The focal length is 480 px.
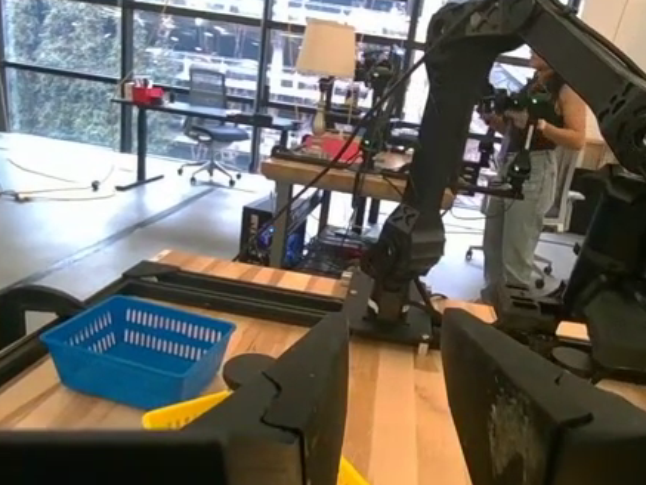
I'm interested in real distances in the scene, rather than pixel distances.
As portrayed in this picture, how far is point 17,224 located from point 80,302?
3339mm

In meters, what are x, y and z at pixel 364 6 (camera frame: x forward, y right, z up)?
(3.987, 0.349, 1.973)

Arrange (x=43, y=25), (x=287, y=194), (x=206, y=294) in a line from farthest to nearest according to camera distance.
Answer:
1. (x=43, y=25)
2. (x=287, y=194)
3. (x=206, y=294)

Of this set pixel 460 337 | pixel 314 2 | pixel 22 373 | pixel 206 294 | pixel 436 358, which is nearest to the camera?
pixel 460 337

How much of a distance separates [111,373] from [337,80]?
77.48 inches

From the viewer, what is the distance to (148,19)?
4.39 meters

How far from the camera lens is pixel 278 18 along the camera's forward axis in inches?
163.26

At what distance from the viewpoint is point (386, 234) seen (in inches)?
24.42

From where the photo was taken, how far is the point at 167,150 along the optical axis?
193.51 inches

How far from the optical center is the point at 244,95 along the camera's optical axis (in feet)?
14.39

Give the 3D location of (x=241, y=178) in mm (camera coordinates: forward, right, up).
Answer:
(4854, -804, 641)

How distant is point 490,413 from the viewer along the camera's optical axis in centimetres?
7.7

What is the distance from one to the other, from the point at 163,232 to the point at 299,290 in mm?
3028

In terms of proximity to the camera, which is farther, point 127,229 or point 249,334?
point 127,229

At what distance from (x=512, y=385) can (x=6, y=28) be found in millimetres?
5859

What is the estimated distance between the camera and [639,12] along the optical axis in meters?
3.36

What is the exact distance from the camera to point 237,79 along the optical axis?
4.36 meters

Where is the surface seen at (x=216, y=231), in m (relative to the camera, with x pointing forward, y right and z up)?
(3.741, -0.810, 0.084)

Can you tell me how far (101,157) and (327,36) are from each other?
3.75m

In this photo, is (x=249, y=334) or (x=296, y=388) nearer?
(x=296, y=388)

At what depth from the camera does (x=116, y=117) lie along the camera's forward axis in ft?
15.71

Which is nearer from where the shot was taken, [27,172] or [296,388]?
[296,388]

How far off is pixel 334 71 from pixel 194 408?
1851 mm
